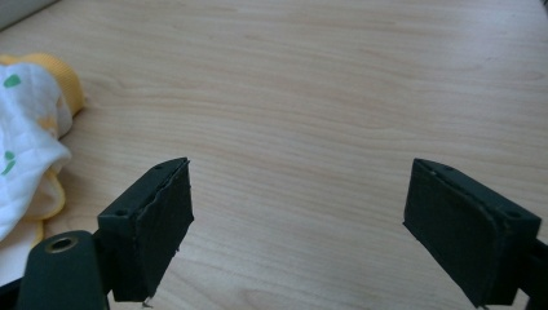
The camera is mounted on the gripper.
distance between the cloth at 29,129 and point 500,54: 13.5 inches
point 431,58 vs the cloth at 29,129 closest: The cloth at 29,129
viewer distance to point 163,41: 11.6 inches
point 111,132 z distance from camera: 8.3 inches
